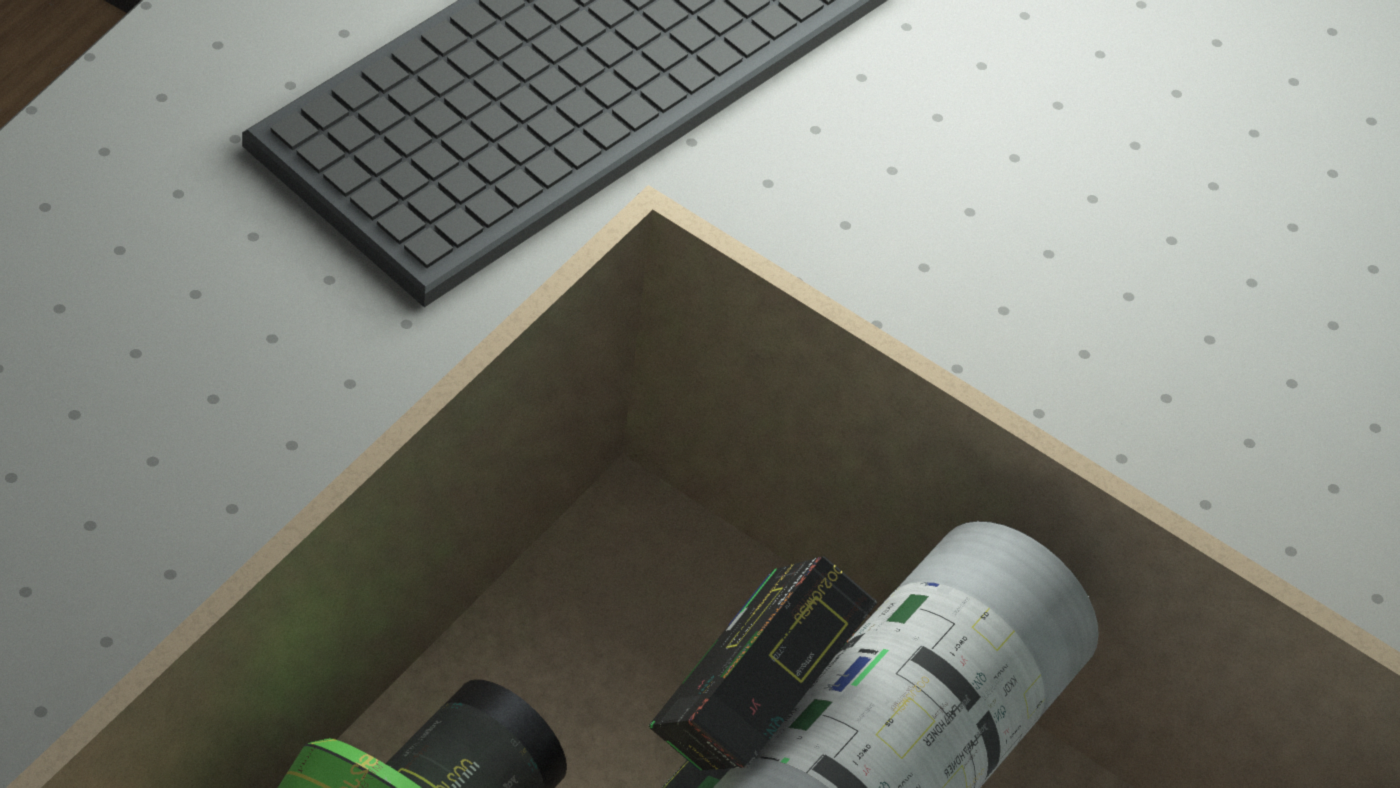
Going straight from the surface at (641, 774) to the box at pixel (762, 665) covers 0.19 metres.
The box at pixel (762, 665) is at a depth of 1.36 metres.
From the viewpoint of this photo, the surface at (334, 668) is 1.48 metres away.
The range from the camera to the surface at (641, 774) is 1.53 metres.
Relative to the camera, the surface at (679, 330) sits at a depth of 1.55 metres.
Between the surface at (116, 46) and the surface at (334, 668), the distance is 0.42 metres.
